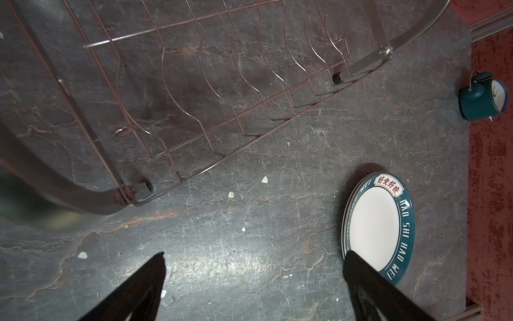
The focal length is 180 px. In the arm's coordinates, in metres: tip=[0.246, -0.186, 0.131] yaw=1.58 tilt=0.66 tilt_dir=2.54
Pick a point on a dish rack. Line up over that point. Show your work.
Dish rack: at (339, 75)
Spot straight below the gripper: (209, 213)
Offset right in the image ≈ 0.192 m
Offset up in the image ≈ 0.182 m
Image right, in the arm's axes = (cos(yaw), sin(yaw)) = (cos(1.58), sin(1.58)) = (-0.009, 1.000)
Image up, in the arm's axes = (-sin(yaw), cos(yaw)) = (-1.000, -0.009)
Move = offset right * image right + offset up * image up = 0.192 * (-0.009, 1.000) + 0.182 * (-1.000, -0.009) = (-0.184, 0.190) m
Target = tip + move = (0.246, -0.186) + (-0.184, 0.190) = (0.062, 0.004) m
Distance to move = sqrt((-0.184)^2 + 0.190^2) = 0.264 m
Already lined up (within 0.02 m)? 0.264 >= 0.02, so no
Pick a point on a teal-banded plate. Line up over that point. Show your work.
Teal-banded plate: at (378, 224)
Spot straight below the gripper: (209, 213)
Offset right in the image ≈ 0.287 m
Offset up in the image ≈ -0.042 m
Image right, in the arm's axes = (cos(yaw), sin(yaw)) = (cos(1.58), sin(1.58)) = (-0.009, 1.000)
Image up, in the arm's axes = (-sin(yaw), cos(yaw)) = (-1.000, -0.009)
Move = offset right * image right + offset up * image up = 0.287 * (-0.009, 1.000) + (-0.042) * (-1.000, -0.009) = (0.039, 0.287) m
Target = tip + move = (0.246, -0.186) + (0.039, 0.287) = (0.285, 0.101) m
Distance to move = sqrt(0.039^2 + 0.287^2) = 0.290 m
Already lined up (within 0.02 m)? 0.290 >= 0.02, so no
